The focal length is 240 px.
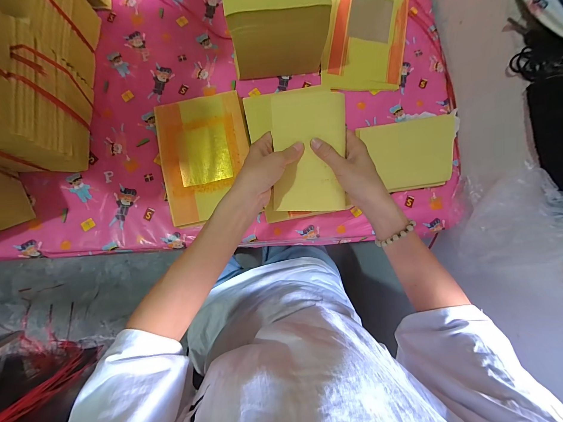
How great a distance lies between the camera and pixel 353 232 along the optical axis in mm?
466

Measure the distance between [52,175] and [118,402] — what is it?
1.368ft

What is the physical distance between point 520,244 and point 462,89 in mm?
315

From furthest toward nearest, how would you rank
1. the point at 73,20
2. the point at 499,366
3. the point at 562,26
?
1. the point at 73,20
2. the point at 562,26
3. the point at 499,366

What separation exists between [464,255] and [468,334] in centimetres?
20.9

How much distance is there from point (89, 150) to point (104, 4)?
0.995 ft

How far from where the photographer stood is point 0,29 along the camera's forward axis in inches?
11.59

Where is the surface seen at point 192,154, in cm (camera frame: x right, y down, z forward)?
(-16.4, -10.4, 43.5)

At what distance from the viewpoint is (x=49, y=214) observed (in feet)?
1.396

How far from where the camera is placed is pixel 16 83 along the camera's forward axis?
1.004 ft

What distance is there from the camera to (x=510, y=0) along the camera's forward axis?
387mm

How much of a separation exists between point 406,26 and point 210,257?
62.7cm

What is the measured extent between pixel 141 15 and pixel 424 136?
2.031ft

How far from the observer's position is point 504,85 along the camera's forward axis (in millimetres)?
399

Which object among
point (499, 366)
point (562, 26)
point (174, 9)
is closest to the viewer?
point (499, 366)

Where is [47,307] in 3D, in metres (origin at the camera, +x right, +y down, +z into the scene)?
(-1.059, 0.437, 1.076)

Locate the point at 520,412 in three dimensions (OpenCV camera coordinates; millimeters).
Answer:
(207, 175, 206)

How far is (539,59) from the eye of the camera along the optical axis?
358 millimetres

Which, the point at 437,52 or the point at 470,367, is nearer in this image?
the point at 470,367

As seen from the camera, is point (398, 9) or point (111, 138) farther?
point (398, 9)

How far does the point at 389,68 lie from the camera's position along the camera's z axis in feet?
1.649

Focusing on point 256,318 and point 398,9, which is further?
point 398,9

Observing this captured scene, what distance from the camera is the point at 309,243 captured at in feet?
1.644
